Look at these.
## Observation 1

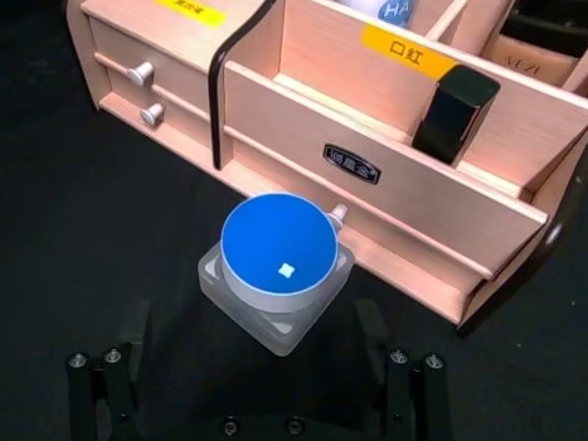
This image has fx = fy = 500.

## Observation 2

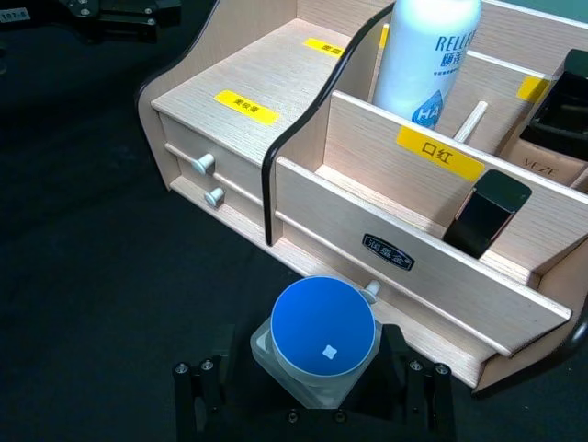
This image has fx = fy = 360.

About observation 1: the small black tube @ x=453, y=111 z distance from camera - 195 mm.
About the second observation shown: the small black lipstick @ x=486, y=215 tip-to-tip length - 40 mm.
